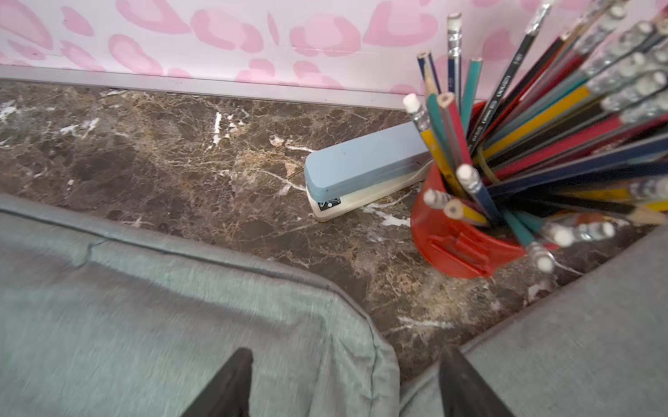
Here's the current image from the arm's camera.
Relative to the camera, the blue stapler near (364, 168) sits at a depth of 0.248 m.
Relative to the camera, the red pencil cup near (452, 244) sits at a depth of 0.195 m.
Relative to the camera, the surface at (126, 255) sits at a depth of 0.223 m.
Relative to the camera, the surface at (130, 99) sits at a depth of 0.372 m.
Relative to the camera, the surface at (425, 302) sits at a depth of 0.271 m.
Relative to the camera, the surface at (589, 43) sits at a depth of 0.127 m.
